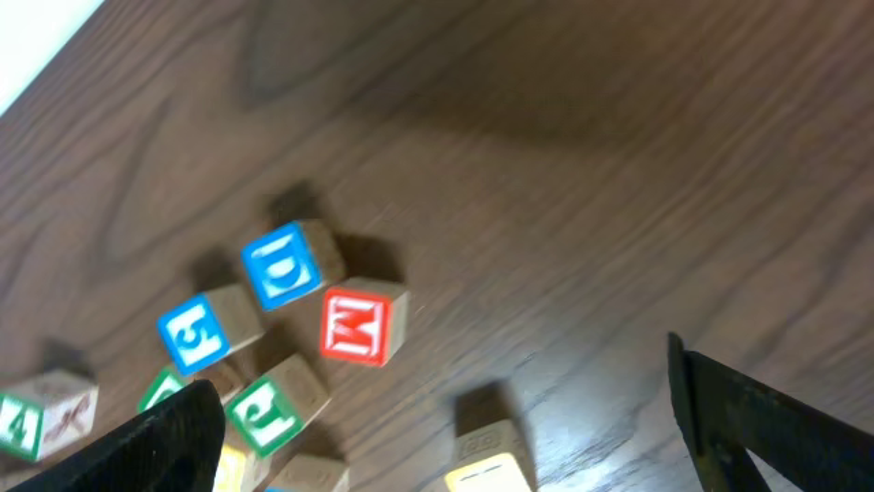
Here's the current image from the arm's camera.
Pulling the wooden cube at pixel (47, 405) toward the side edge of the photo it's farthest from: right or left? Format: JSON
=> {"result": "right"}
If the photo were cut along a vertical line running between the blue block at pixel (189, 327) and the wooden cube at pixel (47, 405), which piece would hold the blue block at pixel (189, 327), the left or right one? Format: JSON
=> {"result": "right"}
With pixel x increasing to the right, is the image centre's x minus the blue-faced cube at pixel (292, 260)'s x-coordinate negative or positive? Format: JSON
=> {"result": "positive"}
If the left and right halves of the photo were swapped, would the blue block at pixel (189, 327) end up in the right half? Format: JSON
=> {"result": "yes"}
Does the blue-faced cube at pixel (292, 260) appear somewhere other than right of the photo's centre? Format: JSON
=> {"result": "yes"}
